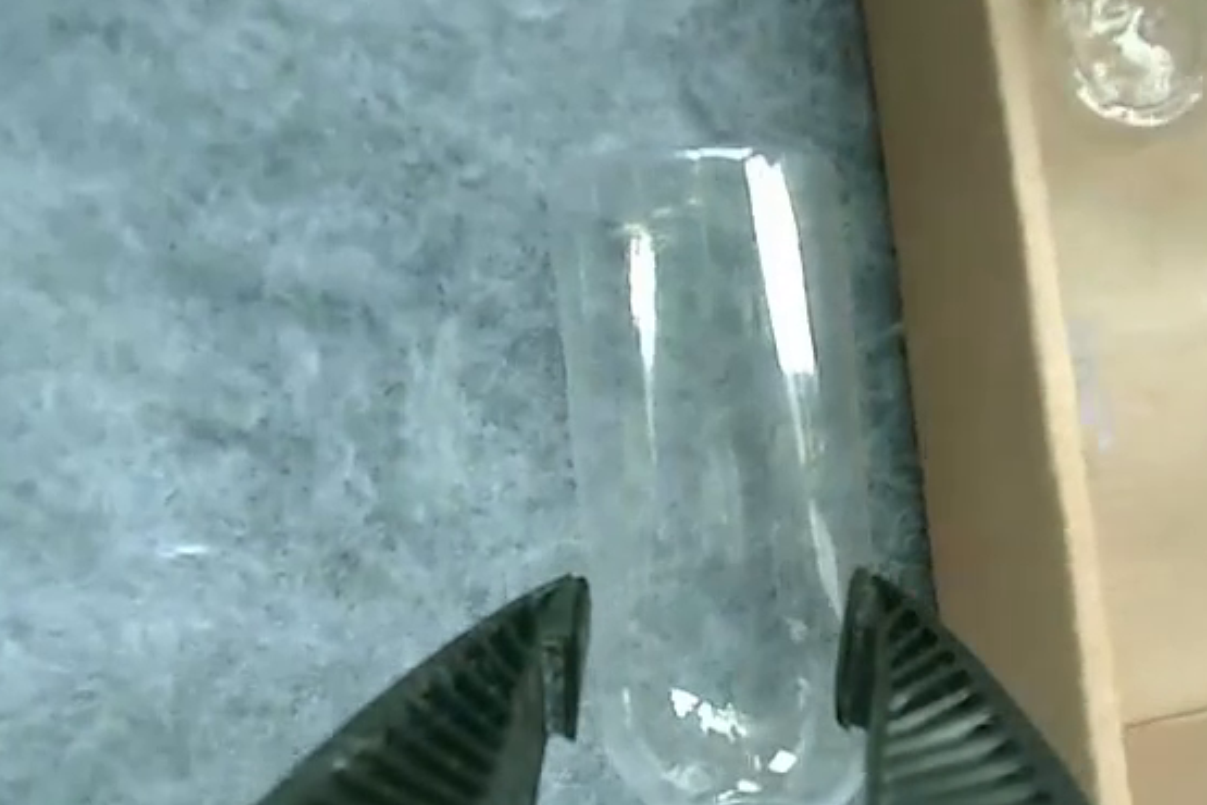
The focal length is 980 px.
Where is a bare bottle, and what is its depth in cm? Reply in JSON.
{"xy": [712, 384], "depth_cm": 16.3}
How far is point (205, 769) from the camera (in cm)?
14.6
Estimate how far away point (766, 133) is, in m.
0.17
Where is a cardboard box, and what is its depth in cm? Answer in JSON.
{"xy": [994, 338], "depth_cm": 14.1}
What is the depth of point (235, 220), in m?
0.15
